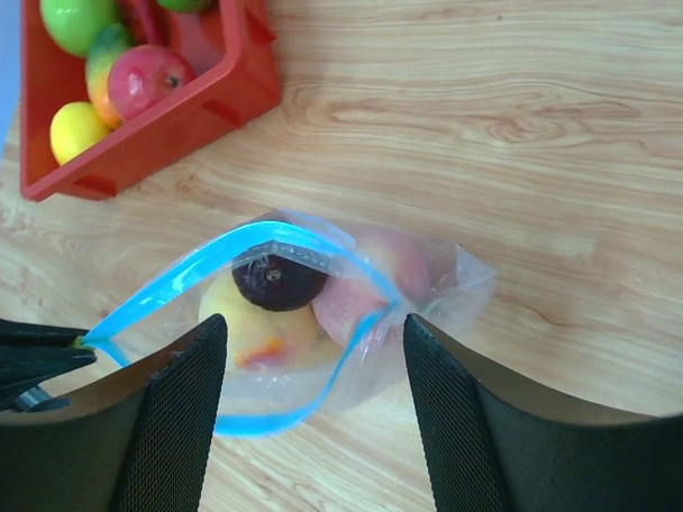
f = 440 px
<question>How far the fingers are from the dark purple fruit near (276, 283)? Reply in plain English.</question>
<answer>Around 89 millimeters to the dark purple fruit near (276, 283).</answer>
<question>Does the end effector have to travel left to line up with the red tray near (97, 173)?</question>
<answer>yes</answer>
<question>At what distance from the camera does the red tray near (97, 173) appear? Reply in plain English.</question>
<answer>Close to 423 millimeters.</answer>
